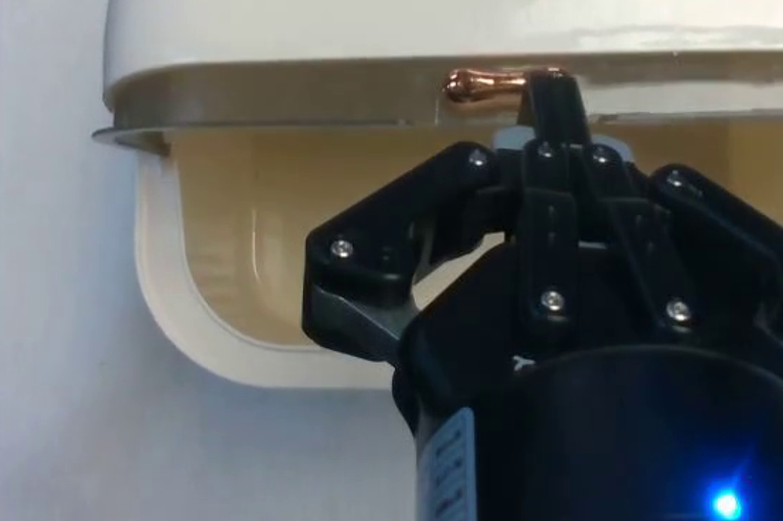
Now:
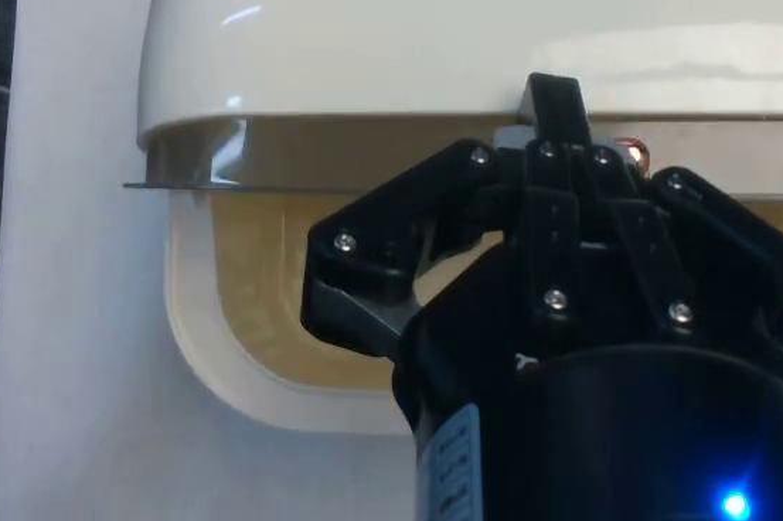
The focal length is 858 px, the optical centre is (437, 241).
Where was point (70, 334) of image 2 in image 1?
[50, 308]
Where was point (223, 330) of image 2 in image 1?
[189, 283]
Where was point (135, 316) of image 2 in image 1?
[112, 288]
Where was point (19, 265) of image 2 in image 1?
[0, 243]
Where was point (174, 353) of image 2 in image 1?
[151, 322]
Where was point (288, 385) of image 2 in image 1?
[251, 333]
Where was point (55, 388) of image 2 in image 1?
[38, 359]
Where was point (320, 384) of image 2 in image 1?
[282, 332]
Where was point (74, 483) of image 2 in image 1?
[57, 449]
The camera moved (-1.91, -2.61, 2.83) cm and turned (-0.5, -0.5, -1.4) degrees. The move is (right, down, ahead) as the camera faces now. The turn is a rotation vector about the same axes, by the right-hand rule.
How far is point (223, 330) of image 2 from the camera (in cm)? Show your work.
Match in image 1: (189, 283)
Lens distortion: small
With the camera's turn undone = (189, 283) rotated by (0.5, 0.5, 1.4) degrees = (196, 269)
Disparity in y = 269 - 330 = -61 px
Pixels from centre = 269 - 241 = 28 px
Depth = (focal length · move down - pixels from centre · move ahead) / disparity = (858 · (-2.61) - 28 · 2.83) / (-61) = (-2239.38 - 79.24) / (-61) = -2318.62 / (-61) = 38.0 cm
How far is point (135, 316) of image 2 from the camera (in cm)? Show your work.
Match in image 1: (112, 288)
Lens distortion: small
With the camera's turn undone = (112, 288) rotated by (0.5, 0.5, 1.4) degrees = (120, 273)
Disparity in y = 273 - 316 = -43 px
Pixels from centre = 273 - 241 = 32 px
Depth = (focal length · move down - pixels from centre · move ahead) / disparity = (858 · (-2.61) - 32 · 2.83) / (-43) = (-2239.38 - 90.56) / (-43) = -2329.94 / (-43) = 54.2 cm
